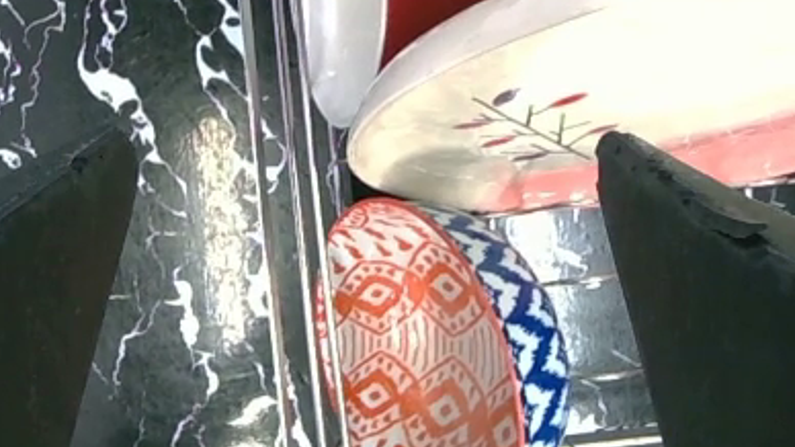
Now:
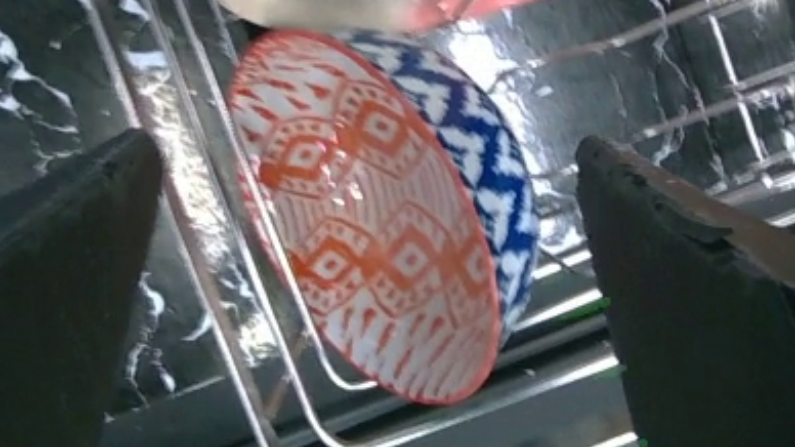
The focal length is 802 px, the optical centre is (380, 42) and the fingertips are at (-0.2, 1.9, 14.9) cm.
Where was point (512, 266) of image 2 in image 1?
out of view
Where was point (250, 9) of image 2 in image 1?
[371, 176]
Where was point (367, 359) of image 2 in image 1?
out of view
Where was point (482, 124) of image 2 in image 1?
[540, 324]
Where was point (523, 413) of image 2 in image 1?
out of view
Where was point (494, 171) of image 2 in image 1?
[542, 368]
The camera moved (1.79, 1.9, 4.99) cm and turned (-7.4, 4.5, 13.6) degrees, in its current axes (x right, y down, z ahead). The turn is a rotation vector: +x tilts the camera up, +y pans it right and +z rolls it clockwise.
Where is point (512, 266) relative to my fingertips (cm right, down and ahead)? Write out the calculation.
Match in image 1: out of view, so can't triangulate
Depth ≈ 19.8 cm
Right of the camera = (x − centre x) × depth ÷ focal length = (512 − 380) × 19.8 ÷ 802 = 3.3 cm
Down from the camera = (y − centre y) × depth ÷ focal length = (266 − 42) × 19.8 ÷ 802 = 5.5 cm
From the fingertips = (right, down, depth) − fingertips = (3.3, 5.5, 19.8) − (-0.2, 1.9, 14.9) = (3.5, 3.6, 4.9) cm
Between the fingers? no
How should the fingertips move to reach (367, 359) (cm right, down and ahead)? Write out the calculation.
Match in image 1: out of view, so can't triangulate
Depth ≈ 25.2 cm
Right of the camera = (x − centre x) × depth ÷ focal length = (367 − 380) × 25.2 ÷ 802 = -0.4 cm
Down from the camera = (y − centre y) × depth ÷ focal length = (359 − 42) × 25.2 ÷ 802 = 10.0 cm
From the fingertips = (right, down, depth) − fingertips = (-0.4, 10.0, 25.2) − (-0.2, 1.9, 14.9) = (-0.2, 8.1, 10.3) cm
Between the fingers? no
